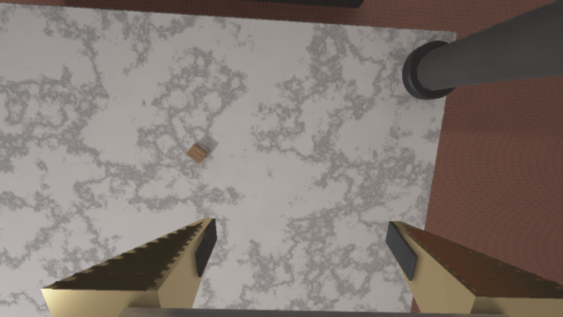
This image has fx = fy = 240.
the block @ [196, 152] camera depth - 405 mm
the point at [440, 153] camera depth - 1047 mm
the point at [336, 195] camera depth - 433 mm
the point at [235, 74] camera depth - 395 mm
